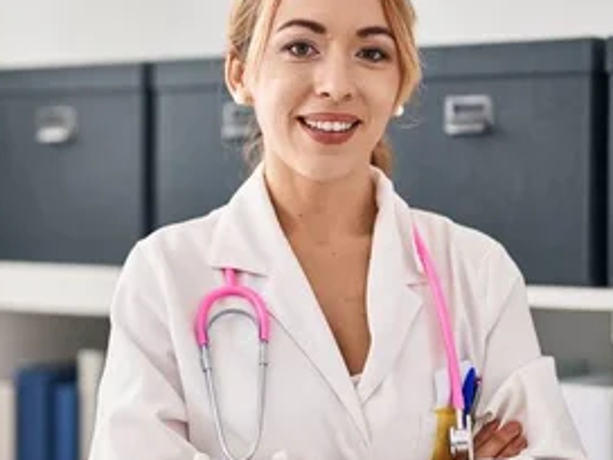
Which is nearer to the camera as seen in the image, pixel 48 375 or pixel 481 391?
pixel 481 391

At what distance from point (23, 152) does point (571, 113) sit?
93cm

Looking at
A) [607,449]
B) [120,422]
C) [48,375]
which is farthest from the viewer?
[48,375]

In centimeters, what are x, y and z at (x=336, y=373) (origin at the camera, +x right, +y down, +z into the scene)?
(3, 14, 167)

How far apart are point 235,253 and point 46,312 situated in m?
1.10

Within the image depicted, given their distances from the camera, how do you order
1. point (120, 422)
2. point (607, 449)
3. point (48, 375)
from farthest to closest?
point (48, 375) > point (607, 449) > point (120, 422)

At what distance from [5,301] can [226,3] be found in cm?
65

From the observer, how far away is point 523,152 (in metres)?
2.19

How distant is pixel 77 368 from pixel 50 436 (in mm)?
160

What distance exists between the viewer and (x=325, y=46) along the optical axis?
170cm

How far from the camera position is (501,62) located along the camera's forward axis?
2.20 meters

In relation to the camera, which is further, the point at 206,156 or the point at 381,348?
the point at 206,156

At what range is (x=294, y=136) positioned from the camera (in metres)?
1.70

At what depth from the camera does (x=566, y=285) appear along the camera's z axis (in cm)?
217

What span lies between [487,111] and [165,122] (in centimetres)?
53

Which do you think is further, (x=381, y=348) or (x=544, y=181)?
(x=544, y=181)

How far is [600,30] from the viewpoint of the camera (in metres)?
2.53

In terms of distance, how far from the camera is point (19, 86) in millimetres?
2659

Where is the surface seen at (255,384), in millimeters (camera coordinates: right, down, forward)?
(-51, 154, 1662)

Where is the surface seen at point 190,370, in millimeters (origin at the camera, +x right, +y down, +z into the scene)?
(-116, 142, 1668)

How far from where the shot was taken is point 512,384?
1724 mm

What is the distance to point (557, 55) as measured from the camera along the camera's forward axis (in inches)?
85.2

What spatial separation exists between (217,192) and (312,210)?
2.29 feet
